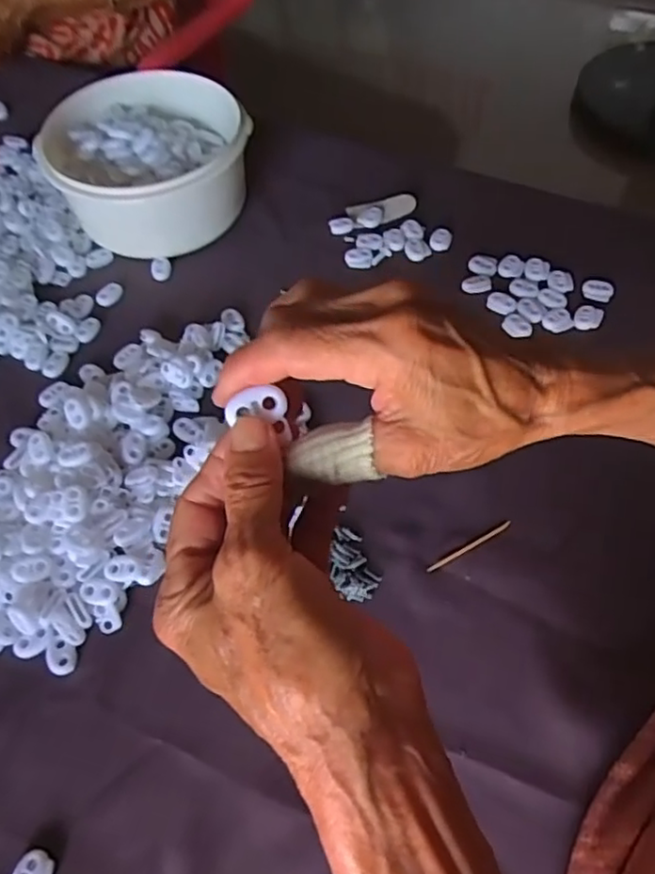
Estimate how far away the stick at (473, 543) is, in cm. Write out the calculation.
Edge pixels: (426, 572), (510, 523)
Physical size ≈ 6.0 cm
Size in pixels = √((510 - 426)² + (572 - 523)²) = 97 px
Focal length ≈ 650 px
Distance from the camera = focal length · physical size / size in pixels = 650 · 6.0 / 97 = 40.2 cm
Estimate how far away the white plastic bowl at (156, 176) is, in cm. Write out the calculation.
Edge pixels: (33, 140), (248, 139)
Physical size ≈ 17.9 cm
Size in pixels = √((248 - 33)² + (140 - 139)²) = 215 px
Distance from the camera = focal length · physical size / size in pixels = 650 · 17.9 / 215 = 54.1 cm
